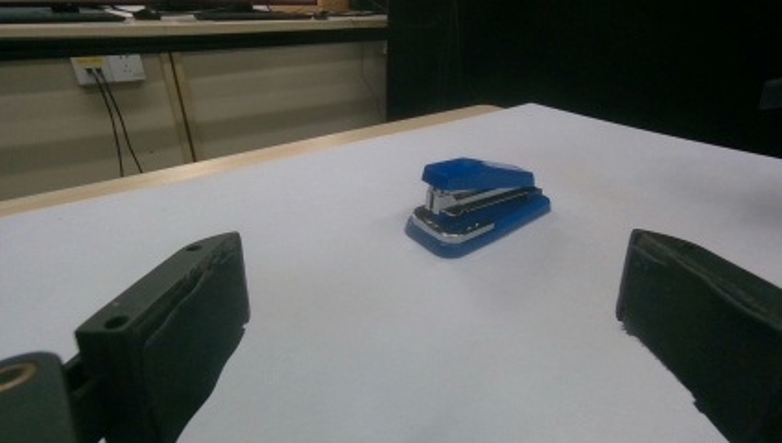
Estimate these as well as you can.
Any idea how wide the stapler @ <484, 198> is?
About 68 millimetres
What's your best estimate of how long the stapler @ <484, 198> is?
About 114 millimetres
